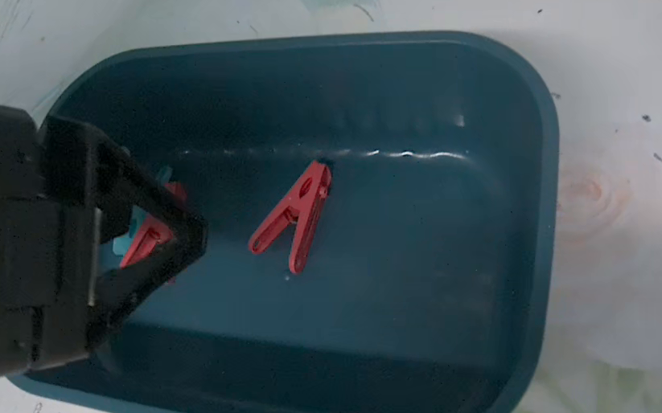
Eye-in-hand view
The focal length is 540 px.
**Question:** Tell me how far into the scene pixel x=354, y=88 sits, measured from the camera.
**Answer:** 27.6 centimeters

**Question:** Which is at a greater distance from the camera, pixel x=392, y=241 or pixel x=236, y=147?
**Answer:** pixel x=236, y=147

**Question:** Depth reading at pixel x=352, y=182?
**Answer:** 29.9 centimeters

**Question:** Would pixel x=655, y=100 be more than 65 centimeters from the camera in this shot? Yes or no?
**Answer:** no

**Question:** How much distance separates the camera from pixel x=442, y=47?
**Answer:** 24.8 centimeters

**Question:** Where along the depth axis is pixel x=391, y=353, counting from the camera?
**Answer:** 25.3 centimeters

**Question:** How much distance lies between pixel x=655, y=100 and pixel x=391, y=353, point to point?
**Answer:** 17.0 centimeters

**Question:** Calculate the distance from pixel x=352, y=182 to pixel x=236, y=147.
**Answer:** 7.5 centimeters

